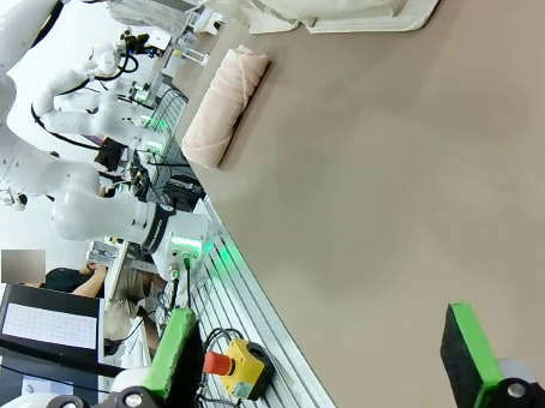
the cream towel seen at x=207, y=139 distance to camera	71.0 centimeters.
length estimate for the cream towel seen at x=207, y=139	21.3 centimeters.
